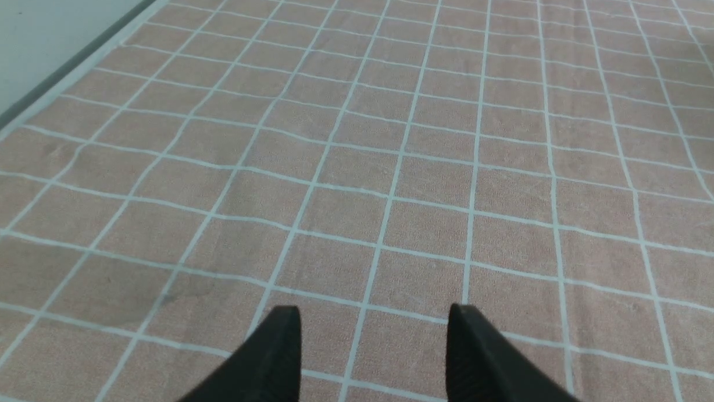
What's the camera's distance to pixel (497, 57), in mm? Roughly 456 millimetres.
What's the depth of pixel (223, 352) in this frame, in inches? Estimated at 9.2 inches.
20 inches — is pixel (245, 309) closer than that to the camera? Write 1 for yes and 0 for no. 1
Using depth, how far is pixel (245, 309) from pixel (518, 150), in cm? I'd say 21.4 centimetres.
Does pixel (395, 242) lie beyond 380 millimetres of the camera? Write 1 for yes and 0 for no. 0
